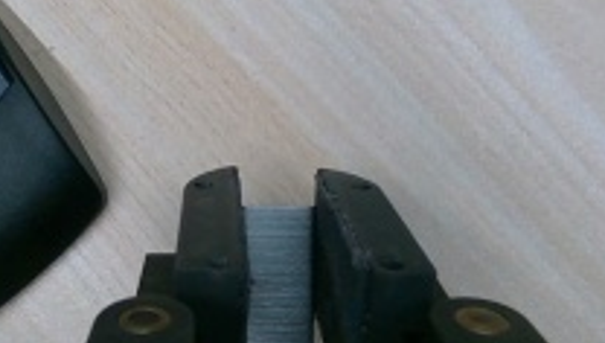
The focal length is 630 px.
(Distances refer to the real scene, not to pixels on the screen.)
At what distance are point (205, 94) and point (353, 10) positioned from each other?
0.03 metres

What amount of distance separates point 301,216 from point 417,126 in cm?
4.0

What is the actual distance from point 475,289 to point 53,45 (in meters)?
0.10

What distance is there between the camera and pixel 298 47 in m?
0.13

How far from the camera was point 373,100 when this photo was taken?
0.420 ft

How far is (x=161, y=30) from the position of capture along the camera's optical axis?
0.418 ft

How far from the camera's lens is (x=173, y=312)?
2.71 inches

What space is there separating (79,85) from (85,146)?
0.042ft

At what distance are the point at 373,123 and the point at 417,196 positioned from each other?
1.7 cm

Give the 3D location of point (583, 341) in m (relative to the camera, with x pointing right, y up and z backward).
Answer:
(0.052, -0.032, -0.126)

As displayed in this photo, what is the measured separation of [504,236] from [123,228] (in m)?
0.07

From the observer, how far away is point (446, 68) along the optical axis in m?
0.13

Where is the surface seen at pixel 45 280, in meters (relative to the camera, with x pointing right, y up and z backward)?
(-0.052, -0.022, -0.122)

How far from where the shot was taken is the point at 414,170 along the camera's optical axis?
12.7cm

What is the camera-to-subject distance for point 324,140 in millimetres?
127

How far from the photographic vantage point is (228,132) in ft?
0.41

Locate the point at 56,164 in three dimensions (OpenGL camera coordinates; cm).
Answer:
(-4.6, 0.1, -11.3)

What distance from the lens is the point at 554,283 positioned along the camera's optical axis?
126 mm
